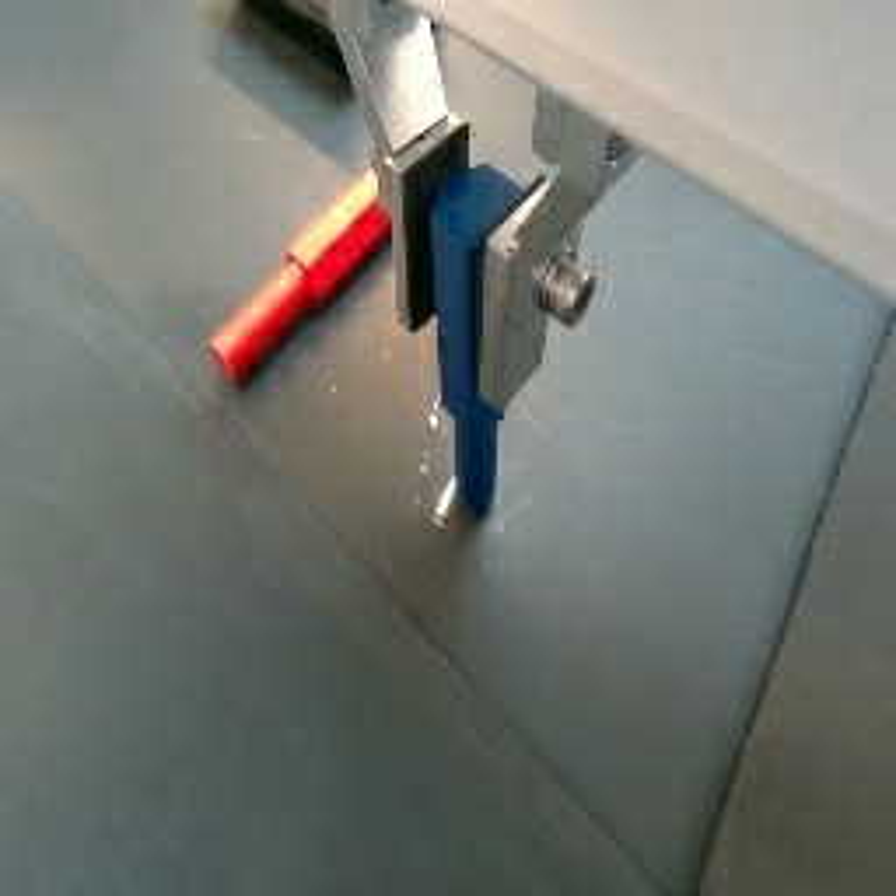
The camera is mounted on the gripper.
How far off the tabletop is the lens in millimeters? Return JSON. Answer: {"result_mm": 191}
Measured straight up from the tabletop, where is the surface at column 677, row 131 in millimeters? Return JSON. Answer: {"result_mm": 148}
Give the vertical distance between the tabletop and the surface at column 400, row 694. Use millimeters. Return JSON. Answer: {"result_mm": 27}
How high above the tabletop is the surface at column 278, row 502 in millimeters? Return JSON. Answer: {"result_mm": 17}
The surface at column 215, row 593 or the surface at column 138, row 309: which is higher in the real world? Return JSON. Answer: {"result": "surface at column 215, row 593"}
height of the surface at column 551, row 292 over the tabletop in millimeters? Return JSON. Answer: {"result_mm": 106}
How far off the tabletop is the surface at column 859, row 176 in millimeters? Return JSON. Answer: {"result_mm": 153}
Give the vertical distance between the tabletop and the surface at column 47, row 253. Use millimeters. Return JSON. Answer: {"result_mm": 17}
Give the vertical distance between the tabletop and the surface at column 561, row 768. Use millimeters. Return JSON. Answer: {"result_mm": 0}
